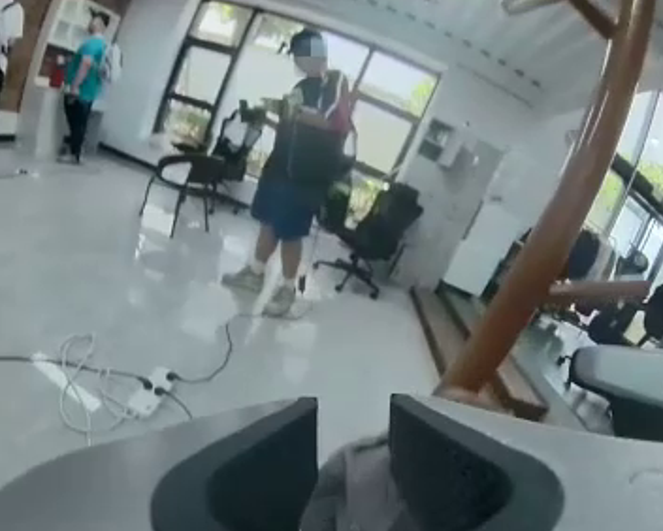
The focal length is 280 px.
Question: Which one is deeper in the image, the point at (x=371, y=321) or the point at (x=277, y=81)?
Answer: The point at (x=277, y=81)

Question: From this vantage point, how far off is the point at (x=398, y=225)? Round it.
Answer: 9 feet

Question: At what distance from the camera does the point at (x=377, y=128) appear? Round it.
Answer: 11 feet

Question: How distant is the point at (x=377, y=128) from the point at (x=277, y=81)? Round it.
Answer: 5 feet

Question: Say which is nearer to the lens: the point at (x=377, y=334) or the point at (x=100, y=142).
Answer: The point at (x=377, y=334)

